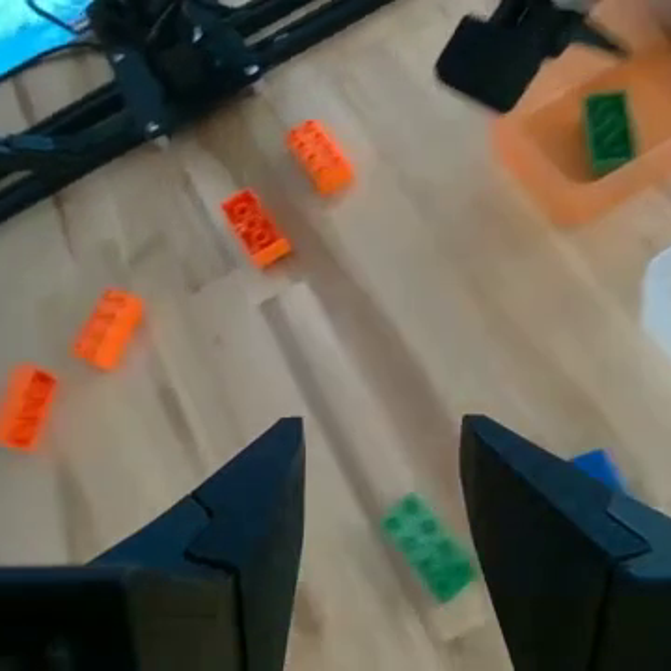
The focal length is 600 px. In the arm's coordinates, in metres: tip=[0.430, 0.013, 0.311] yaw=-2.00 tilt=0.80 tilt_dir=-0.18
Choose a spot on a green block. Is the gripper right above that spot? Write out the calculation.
Green block: at (435, 552)
Going straight down, the gripper lands at: (471, 553)
Error right in the image ≈ -0.022 m
Error up in the image ≈ 0.001 m
Image right, in the arm's axes = (cos(yaw), sin(yaw)) = (cos(-2.00), sin(-2.00)) = (-0.416, -0.909)
Image up, in the arm's axes = (-sin(yaw), cos(yaw)) = (0.909, -0.416)
Move = error right × image right + error up × image up = -0.022 × (-0.416, -0.909) + 0.001 × (0.909, -0.416) = (0.010, 0.020) m
Target = tip + move = (0.430, 0.013) + (0.010, 0.020) = (0.440, 0.033) m
Distance to move = √(0.010² + 0.020²) = 0.022 m
Lined up (within 0.02 m)? 0.022 ≥ 0.02, so no
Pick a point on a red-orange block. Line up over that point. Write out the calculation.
Red-orange block: at (25, 407)
Going straight down, the gripper lands at: (471, 553)
Error right in the image ≈ -0.331 m
Error up in the image ≈ 0.110 m
Image right, in the arm's axes = (cos(yaw), sin(yaw)) = (cos(-2.00), sin(-2.00)) = (-0.416, -0.909)
Image up, in the arm's axes = (-sin(yaw), cos(yaw)) = (0.909, -0.416)
Move = error right × image right + error up × image up = -0.331 × (-0.416, -0.909) + 0.110 × (0.909, -0.416) = (0.238, 0.255) m
Target = tip + move = (0.430, 0.013) + (0.238, 0.255) = (0.668, 0.268) m
Distance to move = √(0.238² + 0.255²) = 0.349 m
Lined up to begin with (within 0.02 m)? 0.349 ≥ 0.02, so no
